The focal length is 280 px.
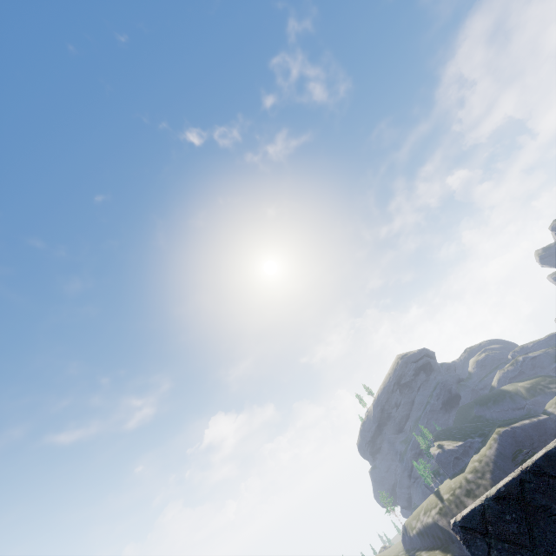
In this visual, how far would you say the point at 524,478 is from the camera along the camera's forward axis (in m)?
2.20

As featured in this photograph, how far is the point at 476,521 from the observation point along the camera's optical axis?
2234 mm

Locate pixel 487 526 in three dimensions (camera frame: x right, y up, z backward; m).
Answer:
(1.66, -1.96, -2.20)

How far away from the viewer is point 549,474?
214 centimetres

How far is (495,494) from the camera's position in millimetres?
2244

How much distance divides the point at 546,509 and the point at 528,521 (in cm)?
16

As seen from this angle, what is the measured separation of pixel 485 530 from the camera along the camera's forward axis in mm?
2195

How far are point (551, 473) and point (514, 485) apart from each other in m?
0.27

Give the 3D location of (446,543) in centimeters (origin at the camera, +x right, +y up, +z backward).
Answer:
(4821, -7572, -7931)

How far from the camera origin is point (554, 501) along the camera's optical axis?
208cm

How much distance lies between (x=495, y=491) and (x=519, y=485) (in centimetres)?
18

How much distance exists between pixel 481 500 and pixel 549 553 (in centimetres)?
43

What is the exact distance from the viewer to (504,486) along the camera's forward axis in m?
2.24

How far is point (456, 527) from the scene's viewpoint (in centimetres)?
228

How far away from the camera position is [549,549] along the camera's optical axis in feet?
6.60

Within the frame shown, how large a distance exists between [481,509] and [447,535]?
11497 centimetres

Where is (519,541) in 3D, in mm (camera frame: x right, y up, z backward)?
(1816, -1986, -2094)
